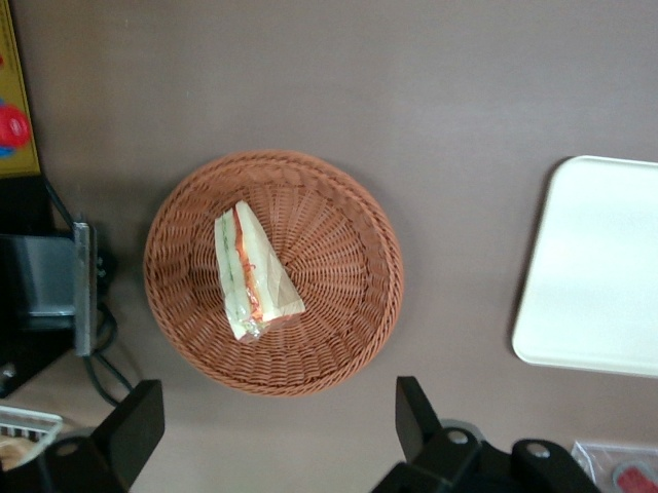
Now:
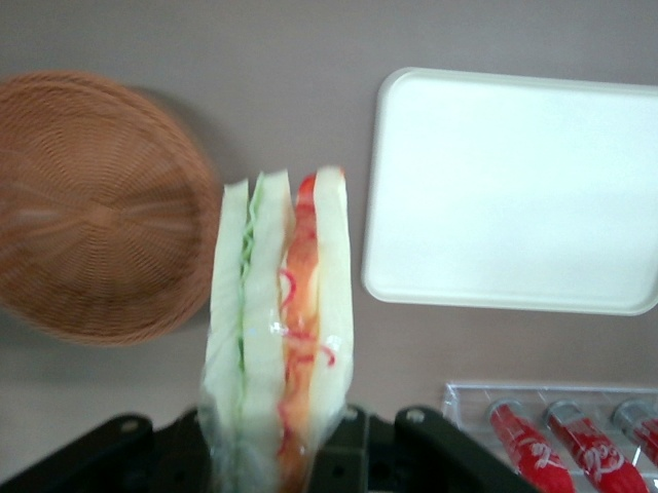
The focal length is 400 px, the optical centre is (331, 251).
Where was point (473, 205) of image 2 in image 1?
[624, 279]
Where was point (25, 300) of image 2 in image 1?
[201, 349]
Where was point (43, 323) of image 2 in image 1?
[217, 371]
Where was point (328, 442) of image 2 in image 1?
on the gripper
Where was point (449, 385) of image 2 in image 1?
[578, 443]
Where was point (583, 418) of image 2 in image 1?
out of view
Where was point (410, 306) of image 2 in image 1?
[550, 368]
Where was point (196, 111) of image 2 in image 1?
[377, 182]
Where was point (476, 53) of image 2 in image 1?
[646, 142]
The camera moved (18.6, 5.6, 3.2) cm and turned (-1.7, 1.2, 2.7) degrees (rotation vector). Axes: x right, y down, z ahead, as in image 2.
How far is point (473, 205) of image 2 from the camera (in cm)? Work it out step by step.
Match in image 1: (624, 279)
Lens distortion: small
Without the rotation = (624, 279) rotated by (1.7, -1.2, -2.7) degrees = (612, 253)
Disparity in x = 612 - 473 = 139 px
Pixels from centre = 612 - 331 = 281 px
Depth = (focal length * move right - pixels from centre * move ahead) / disparity = (400 * 18.6 - 281 * 3.2) / 139 = (7440 - 899.2) / 139 = 6540.8 / 139 = 47.1 cm
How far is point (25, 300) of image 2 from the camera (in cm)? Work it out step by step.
Match in image 1: (201, 349)
Lens distortion: small
Without the rotation = (201, 349) rotated by (1.7, -1.2, -2.7) degrees = (197, 343)
Disparity in x = 197 - 25 = 172 px
Pixels from centre = 197 - 331 = -134 px
Depth = (focal length * move right - pixels from centre * move ahead) / disparity = (400 * 18.6 - (-134) * 3.2) / 172 = (7440 - (-428.8)) / 172 = 7868.8 / 172 = 45.7 cm
